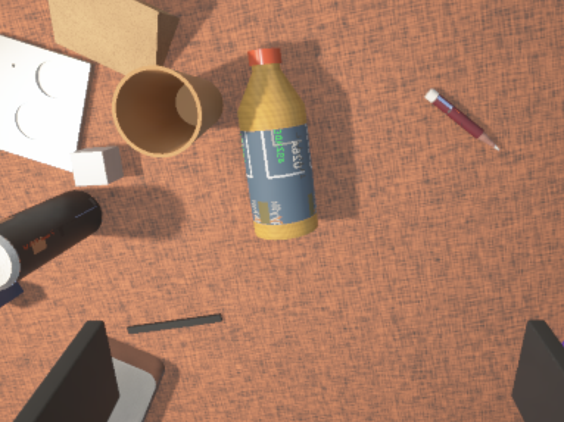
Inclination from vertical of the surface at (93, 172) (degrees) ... 90
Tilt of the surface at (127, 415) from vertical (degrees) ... 90
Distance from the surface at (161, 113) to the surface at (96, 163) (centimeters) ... 8.6
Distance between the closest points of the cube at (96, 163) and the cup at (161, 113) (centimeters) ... 7.0
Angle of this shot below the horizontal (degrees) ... 70
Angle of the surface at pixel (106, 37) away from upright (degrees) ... 55
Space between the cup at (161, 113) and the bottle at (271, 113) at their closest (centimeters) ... 1.9
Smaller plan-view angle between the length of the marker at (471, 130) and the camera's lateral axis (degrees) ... 36
